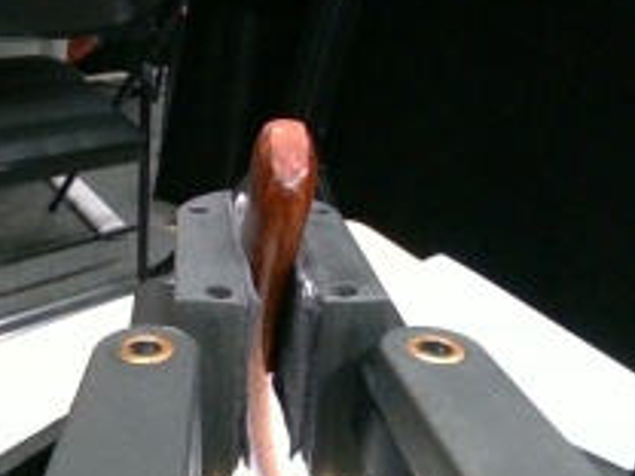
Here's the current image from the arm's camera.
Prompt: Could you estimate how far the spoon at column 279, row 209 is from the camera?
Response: Approximately 8.7 cm.

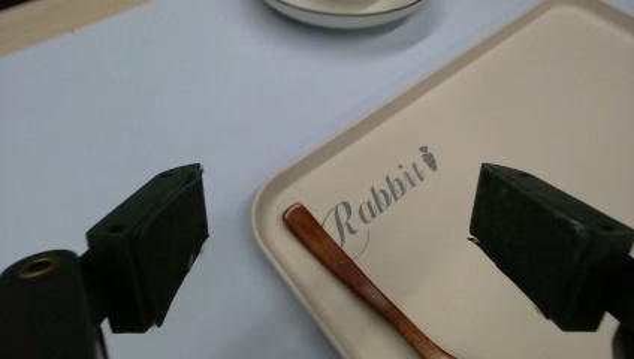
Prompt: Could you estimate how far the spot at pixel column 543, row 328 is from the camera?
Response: Approximately 17.3 cm.

